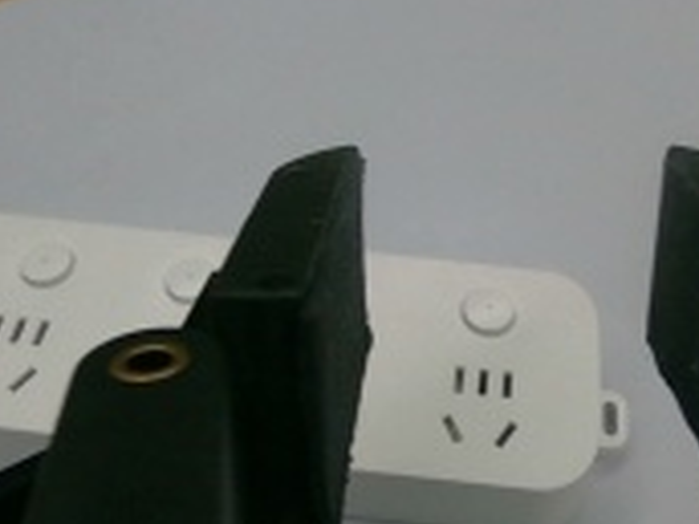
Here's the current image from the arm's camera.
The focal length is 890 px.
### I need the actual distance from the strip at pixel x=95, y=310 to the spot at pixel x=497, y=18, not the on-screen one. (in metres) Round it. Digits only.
0.22

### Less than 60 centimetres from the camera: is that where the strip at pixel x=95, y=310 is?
yes

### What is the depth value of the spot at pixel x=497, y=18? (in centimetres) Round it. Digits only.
38

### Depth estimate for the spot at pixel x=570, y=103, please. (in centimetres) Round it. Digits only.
34

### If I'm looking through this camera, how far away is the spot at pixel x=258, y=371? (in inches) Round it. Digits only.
3

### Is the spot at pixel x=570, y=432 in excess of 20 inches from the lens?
no

